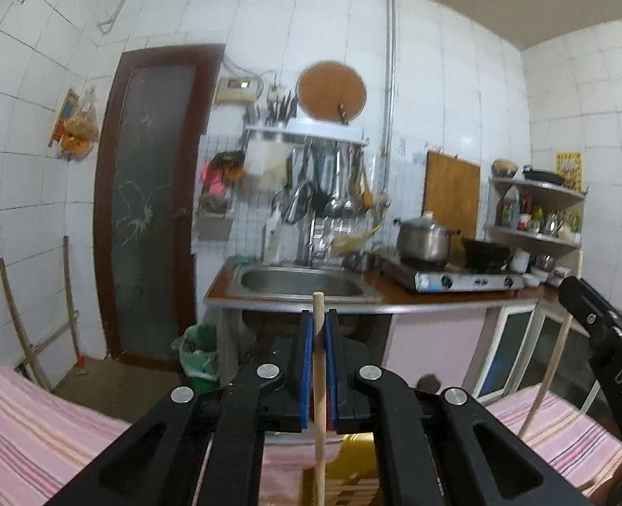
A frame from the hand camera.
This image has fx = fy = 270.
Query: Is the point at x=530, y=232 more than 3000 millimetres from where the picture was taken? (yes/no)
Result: no
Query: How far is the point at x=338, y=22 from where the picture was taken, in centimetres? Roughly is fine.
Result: 118 centimetres
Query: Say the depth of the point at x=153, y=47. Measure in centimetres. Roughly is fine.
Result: 104 centimetres
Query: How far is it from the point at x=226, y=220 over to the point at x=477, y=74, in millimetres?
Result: 1944 millimetres
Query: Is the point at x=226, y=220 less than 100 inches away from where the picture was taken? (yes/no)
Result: yes
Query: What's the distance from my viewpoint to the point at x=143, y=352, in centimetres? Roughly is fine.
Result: 137 centimetres
